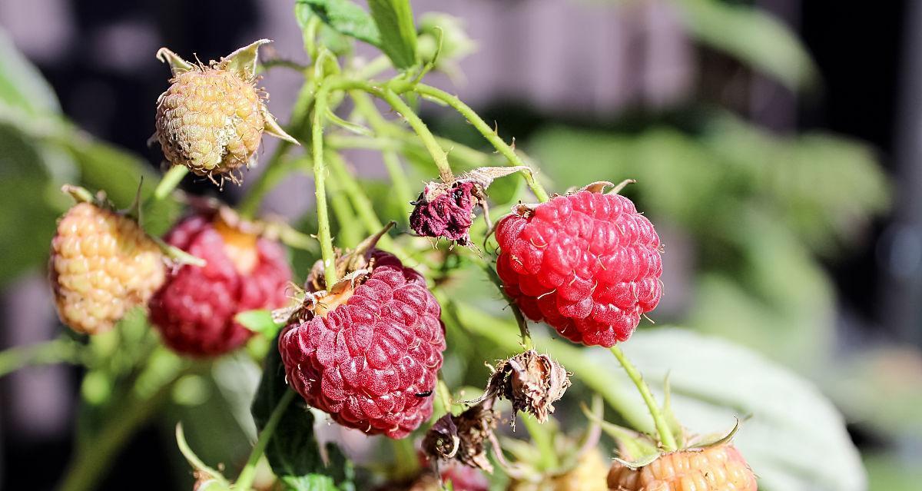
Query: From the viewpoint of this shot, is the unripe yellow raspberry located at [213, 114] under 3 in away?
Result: No
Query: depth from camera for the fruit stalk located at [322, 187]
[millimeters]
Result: 143 mm
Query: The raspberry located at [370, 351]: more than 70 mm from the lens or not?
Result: Yes
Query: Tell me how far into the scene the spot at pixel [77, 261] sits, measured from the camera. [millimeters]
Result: 166 mm
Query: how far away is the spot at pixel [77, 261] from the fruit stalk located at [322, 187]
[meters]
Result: 0.043 m
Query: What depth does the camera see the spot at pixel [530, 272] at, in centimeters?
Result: 14.4 cm
